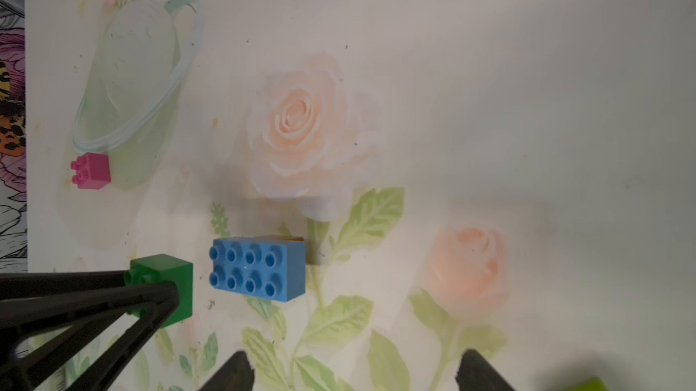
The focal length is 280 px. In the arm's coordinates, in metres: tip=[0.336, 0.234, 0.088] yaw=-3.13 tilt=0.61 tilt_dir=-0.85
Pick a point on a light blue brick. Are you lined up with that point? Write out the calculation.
Light blue brick: pixel (258, 266)
Going straight down, the gripper lands at: (412, 288)
Gap right in the image ≈ -0.089 m
Gap up in the image ≈ 0.012 m
Image right, in the arm's axes = (cos(yaw), sin(yaw)) = (cos(-3.13), sin(-3.13)) = (-1.000, -0.012)
Image up, in the arm's axes = (-sin(yaw), cos(yaw)) = (0.012, -1.000)
Move = gap right × image right + gap up × image up = -0.089 × (-1.000, -0.012) + 0.012 × (0.012, -1.000) = (0.089, -0.011) m
New position = tip + move = (0.336, 0.234) + (0.089, -0.011) = (0.425, 0.223) m
Distance to move = √(0.089² + (-0.011)²) = 0.090 m
Lined up (within 0.02 m)? 0.090 ≥ 0.02, so no
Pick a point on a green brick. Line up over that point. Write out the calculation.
Green brick: pixel (181, 267)
Going straight down, the gripper lands at: (412, 288)
Gap right in the image ≈ -0.126 m
Gap up in the image ≈ 0.012 m
Image right, in the arm's axes = (cos(yaw), sin(yaw)) = (cos(-3.13), sin(-3.13)) = (-1.000, -0.012)
Image up, in the arm's axes = (-sin(yaw), cos(yaw)) = (0.012, -1.000)
Move = gap right × image right + gap up × image up = -0.126 × (-1.000, -0.012) + 0.012 × (0.012, -1.000) = (0.126, -0.010) m
New position = tip + move = (0.336, 0.234) + (0.126, -0.010) = (0.462, 0.224) m
Distance to move = √(0.126² + (-0.010)²) = 0.126 m
Lined up before moving (within 0.02 m)? 0.126 ≥ 0.02, so no
